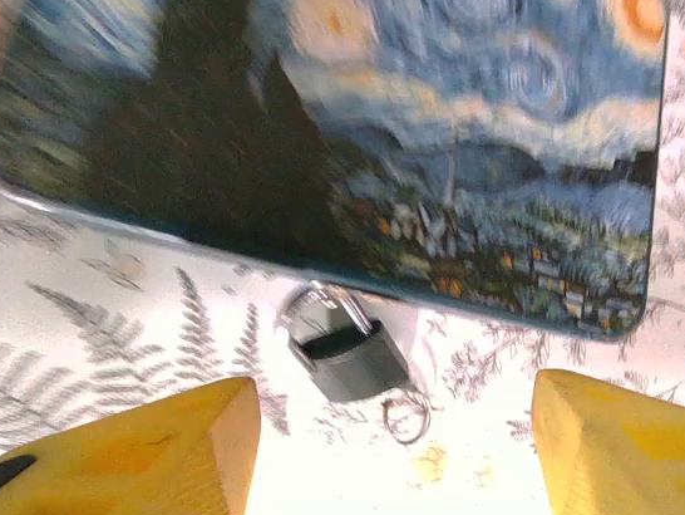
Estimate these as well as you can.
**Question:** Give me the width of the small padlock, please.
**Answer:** My estimate is 3.0 cm.

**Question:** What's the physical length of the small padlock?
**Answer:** About 4.6 cm, I think.

